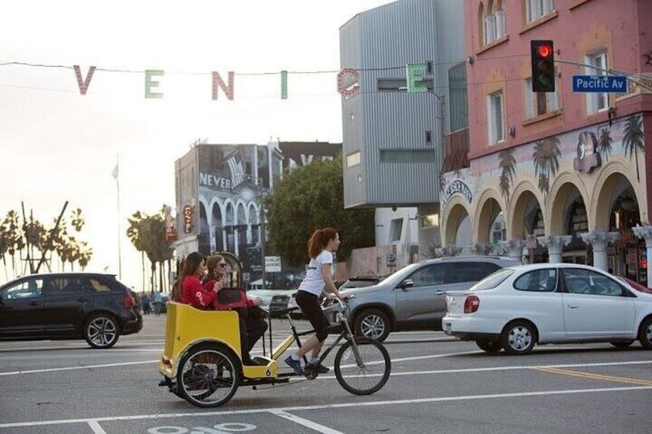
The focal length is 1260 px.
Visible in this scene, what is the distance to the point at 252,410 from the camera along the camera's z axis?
44.4ft

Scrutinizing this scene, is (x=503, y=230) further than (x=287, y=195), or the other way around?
(x=287, y=195)

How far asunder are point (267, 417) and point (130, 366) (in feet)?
28.1

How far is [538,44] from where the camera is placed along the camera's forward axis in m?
26.2

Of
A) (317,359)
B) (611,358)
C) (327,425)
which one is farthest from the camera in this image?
(611,358)

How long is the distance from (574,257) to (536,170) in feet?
13.1

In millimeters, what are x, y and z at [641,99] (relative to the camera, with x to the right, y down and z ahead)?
(8322, -3102, 33312)

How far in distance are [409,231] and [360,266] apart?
329 inches

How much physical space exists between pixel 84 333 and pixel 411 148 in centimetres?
3201

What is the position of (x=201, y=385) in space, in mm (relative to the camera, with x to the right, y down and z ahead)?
(-1375, 1873, 13992)

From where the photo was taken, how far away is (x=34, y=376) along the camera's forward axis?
19.0 meters

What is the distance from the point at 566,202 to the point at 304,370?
89.4ft

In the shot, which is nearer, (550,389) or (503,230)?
(550,389)

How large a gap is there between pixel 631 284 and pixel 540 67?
5869 millimetres

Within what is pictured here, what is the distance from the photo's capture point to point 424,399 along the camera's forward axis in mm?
14133

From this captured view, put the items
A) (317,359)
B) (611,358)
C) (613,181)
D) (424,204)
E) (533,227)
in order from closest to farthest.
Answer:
(317,359) < (611,358) < (613,181) < (533,227) < (424,204)

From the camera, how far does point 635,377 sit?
635 inches

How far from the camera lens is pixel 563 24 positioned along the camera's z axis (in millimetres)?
38062

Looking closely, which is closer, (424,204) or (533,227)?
(533,227)

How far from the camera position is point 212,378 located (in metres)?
14.0

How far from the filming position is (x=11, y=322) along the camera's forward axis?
27156mm

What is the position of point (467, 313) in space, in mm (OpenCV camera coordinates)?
(2343, 1609, 20984)

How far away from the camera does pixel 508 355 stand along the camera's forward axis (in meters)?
20.9
